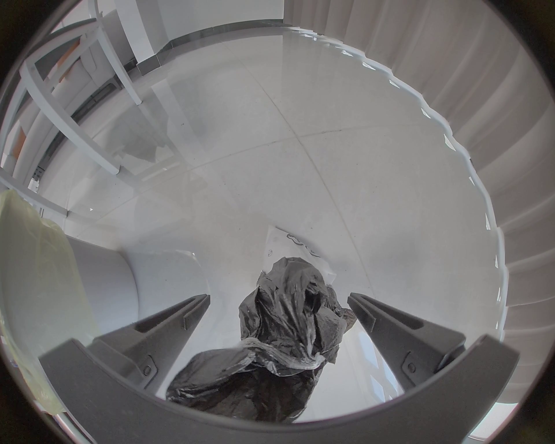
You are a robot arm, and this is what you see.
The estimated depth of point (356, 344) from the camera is 0.18 m.
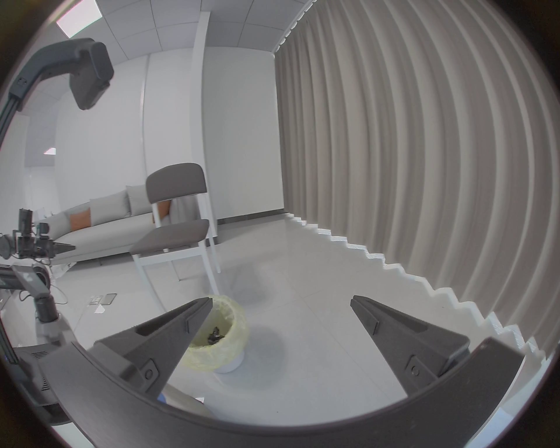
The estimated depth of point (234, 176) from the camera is 2.12 m.
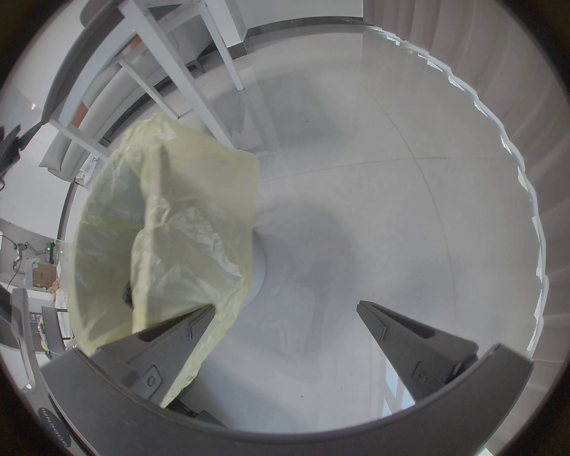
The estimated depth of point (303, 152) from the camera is 0.33 m.
